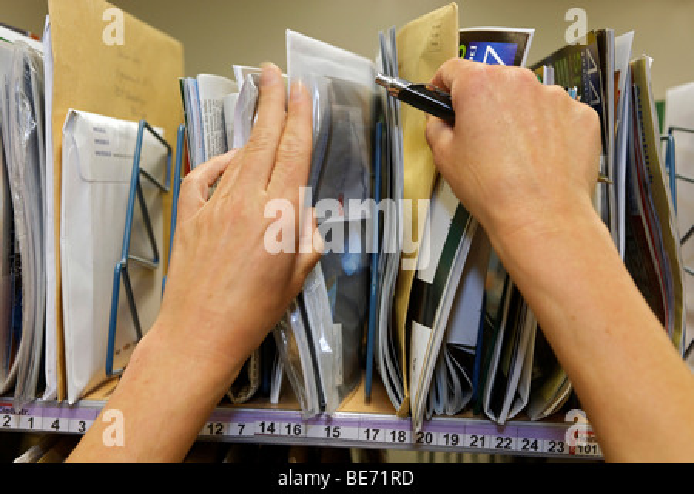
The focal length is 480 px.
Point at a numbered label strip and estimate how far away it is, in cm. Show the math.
Position in the image: (401, 433)
Endpoints: (207, 423), (599, 448)
Span in the image = sqrt((599 - 207)^2 + (448 - 423)^2) = 393 px
Actual span: about 29.8 cm
Distance = focal length * actual span / span in the image = 480 * 29.8 / 393 = 36.4 cm
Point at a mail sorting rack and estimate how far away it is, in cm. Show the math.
Position in the image: (128, 229)
Endpoints: (113, 374), (153, 130)
Span in the image = sqrt((153 - 113)^2 + (374 - 130)^2) = 247 px
Actual span: about 20.9 cm
Distance = focal length * actual span / span in the image = 480 * 20.9 / 247 = 40.6 cm
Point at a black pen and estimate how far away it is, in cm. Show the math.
Position in the image: (420, 96)
Endpoints: (377, 76), (454, 111)
Span in the image = sqrt((454 - 377)^2 + (111 - 76)^2) = 85 px
Actual span: about 5.6 cm
Distance = focal length * actual span / span in the image = 480 * 5.6 / 85 = 31.6 cm
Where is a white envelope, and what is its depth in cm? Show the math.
Position in the image: (104, 243)
Endpoints: (97, 385), (110, 119)
Span in the image = sqrt((110 - 97)^2 + (385 - 119)^2) = 266 px
Actual span: about 21.4 cm
Distance = focal length * actual span / span in the image = 480 * 21.4 / 266 = 38.6 cm
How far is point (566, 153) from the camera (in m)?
0.30
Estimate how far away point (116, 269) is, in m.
0.39
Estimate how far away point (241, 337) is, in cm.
31.6
